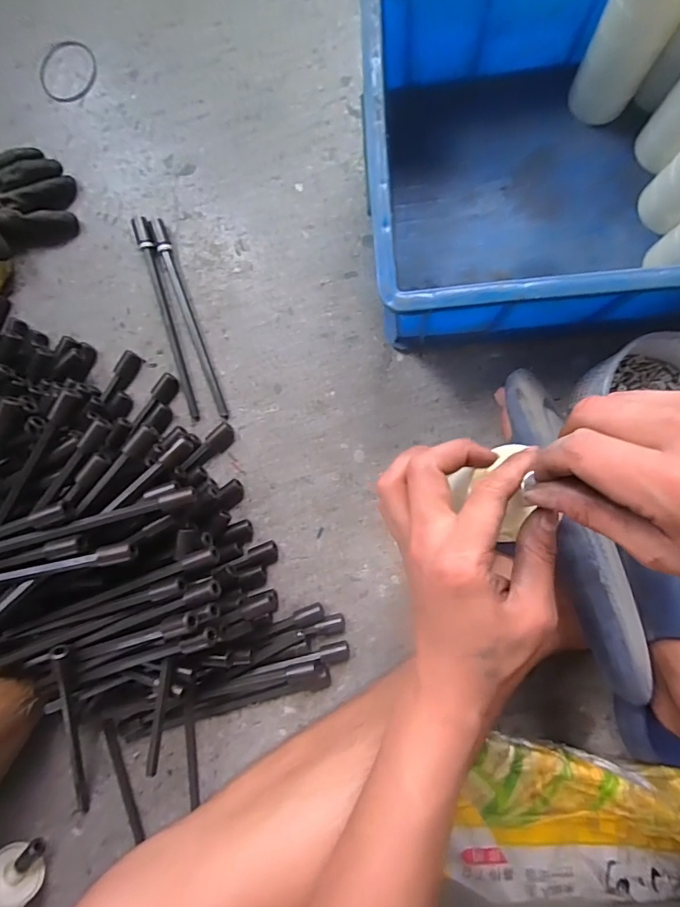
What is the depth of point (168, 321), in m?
0.513
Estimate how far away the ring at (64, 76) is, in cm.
55.1
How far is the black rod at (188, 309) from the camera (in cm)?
51.2
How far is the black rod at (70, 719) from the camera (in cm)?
47.9
